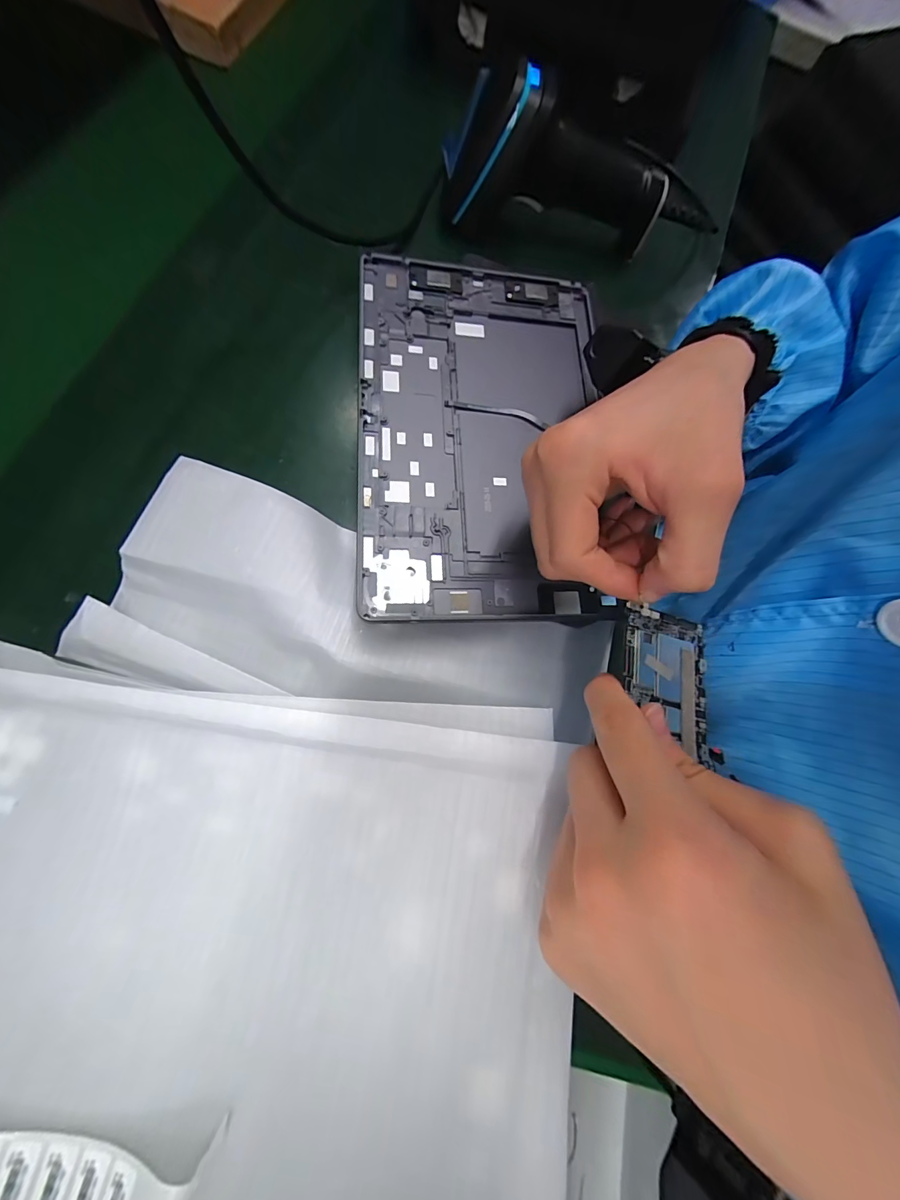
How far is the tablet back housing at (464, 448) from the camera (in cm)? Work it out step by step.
Endpoints: (480, 268), (478, 620)
True span ≈ 22.6 cm
Span in pixels = sqrt((480 - 478)^2 + (620 - 268)^2) = 352 px
Focal length ≈ 410 px
Depth = focal length * true span / span in pixels = 410 * 22.6 / 352 = 26.3 cm
